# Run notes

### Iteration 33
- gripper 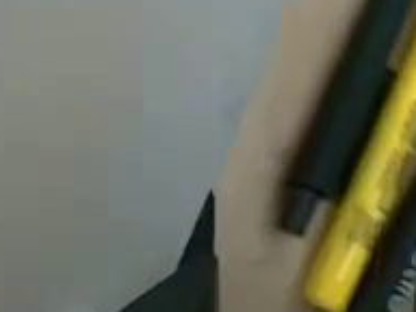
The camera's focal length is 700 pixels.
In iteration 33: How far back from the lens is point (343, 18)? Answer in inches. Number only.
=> 6.0
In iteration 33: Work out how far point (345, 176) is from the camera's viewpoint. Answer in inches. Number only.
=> 6.0

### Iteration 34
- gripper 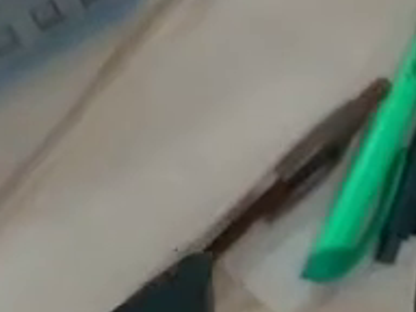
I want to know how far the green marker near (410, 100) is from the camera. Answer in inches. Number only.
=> 9.1
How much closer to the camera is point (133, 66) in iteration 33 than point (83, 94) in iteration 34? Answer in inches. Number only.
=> 4.3
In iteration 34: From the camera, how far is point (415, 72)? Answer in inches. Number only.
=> 9.1
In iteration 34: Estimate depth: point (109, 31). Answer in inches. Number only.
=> 9.8
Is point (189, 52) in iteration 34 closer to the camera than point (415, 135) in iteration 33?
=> no
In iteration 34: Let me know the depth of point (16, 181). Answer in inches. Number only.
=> 9.6
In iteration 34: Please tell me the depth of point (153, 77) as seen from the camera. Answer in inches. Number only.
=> 9.7
